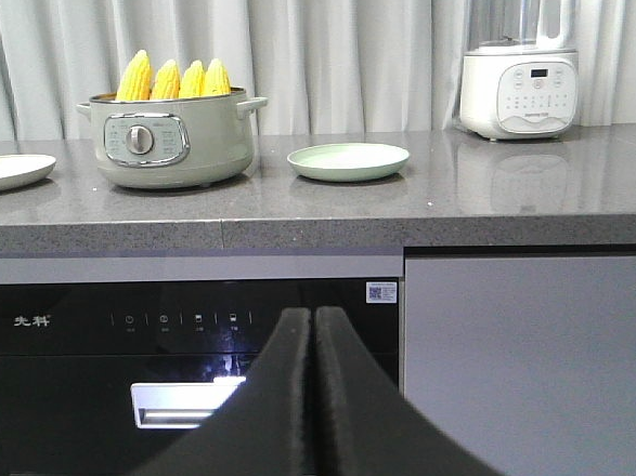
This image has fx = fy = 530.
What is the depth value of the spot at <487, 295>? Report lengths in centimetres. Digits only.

69.5

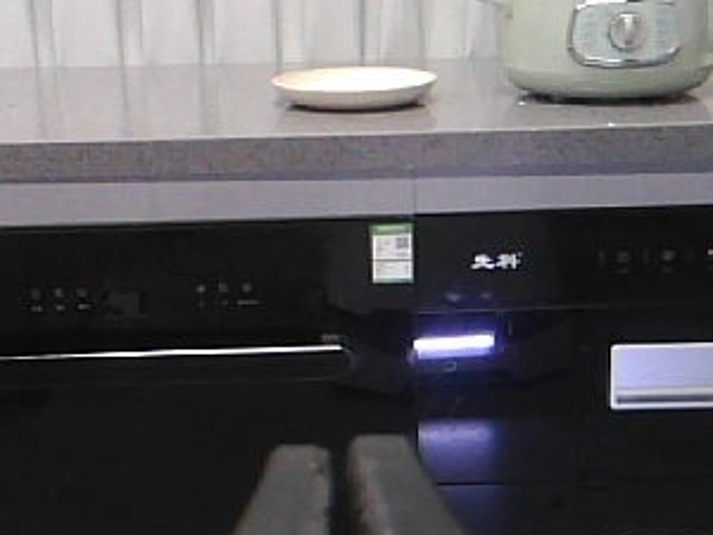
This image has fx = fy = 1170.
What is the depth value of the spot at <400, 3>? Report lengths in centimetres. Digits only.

175.9

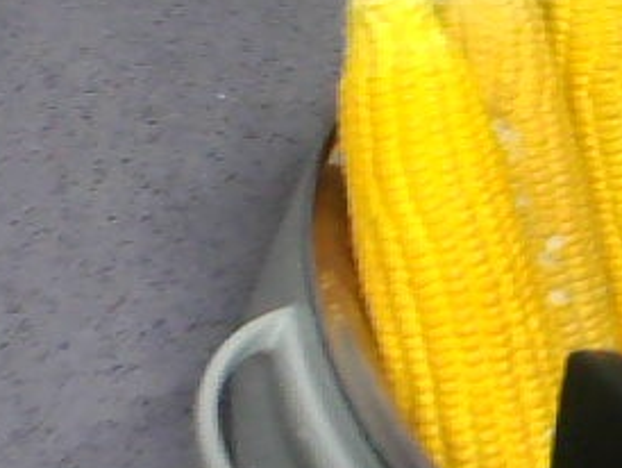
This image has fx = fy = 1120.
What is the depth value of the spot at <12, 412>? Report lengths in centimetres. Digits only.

41.4

